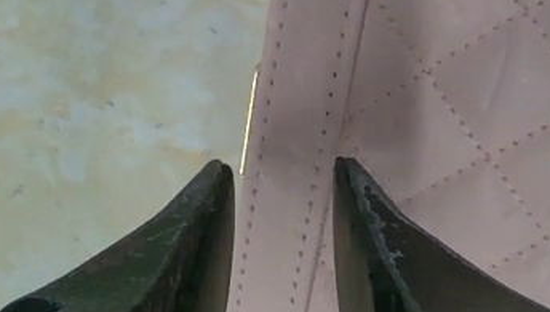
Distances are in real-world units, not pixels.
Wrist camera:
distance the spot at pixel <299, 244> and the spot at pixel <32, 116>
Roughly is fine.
About 0.17 meters.

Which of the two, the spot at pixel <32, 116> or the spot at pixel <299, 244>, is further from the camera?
It's the spot at pixel <32, 116>.

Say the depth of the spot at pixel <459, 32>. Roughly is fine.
It's roughly 0.14 meters from the lens.

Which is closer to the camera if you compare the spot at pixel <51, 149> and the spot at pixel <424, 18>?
The spot at pixel <424, 18>, it seems.

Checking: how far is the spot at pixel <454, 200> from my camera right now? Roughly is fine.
Looks like 0.15 meters.

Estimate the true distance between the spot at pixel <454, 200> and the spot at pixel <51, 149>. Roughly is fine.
About 0.20 meters, straight-line.

